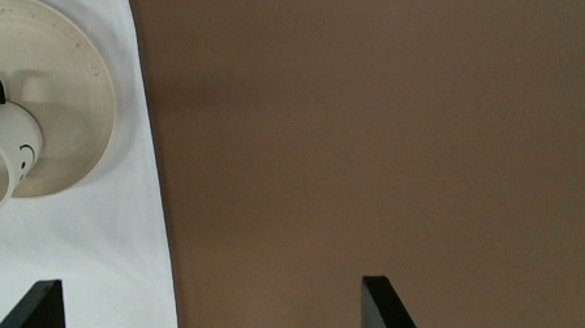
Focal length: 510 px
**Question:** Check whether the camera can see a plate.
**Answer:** Yep

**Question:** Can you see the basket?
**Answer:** Nope

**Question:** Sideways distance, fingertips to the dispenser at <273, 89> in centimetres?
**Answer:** Can't see any dispenser

